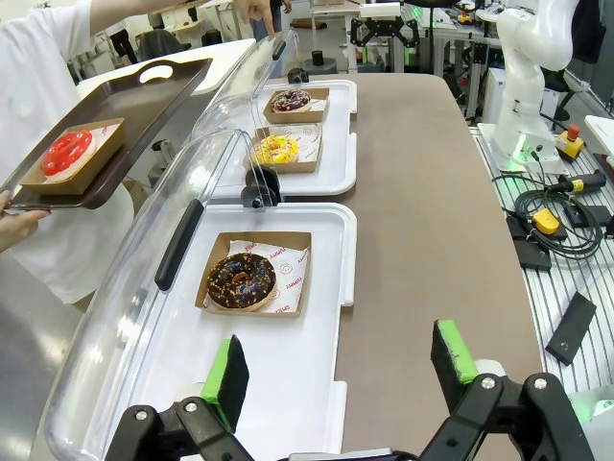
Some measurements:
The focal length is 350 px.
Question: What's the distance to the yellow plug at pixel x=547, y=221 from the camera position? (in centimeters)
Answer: 62.8

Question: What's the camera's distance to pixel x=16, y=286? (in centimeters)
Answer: 170.2

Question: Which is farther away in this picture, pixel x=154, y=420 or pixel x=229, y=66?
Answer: pixel x=229, y=66

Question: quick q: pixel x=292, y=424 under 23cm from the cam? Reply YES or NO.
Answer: NO

